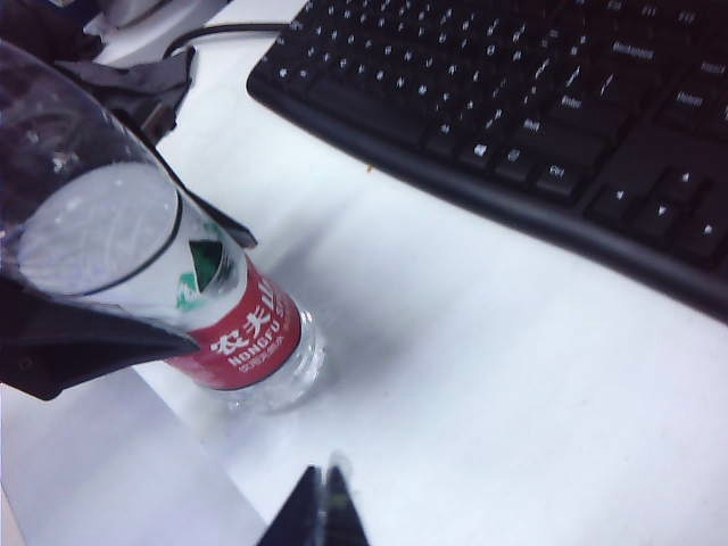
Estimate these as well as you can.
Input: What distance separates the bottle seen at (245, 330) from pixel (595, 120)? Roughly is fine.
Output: 18cm
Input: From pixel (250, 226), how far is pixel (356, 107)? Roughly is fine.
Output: 10cm
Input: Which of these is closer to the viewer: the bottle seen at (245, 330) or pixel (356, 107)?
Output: the bottle seen at (245, 330)
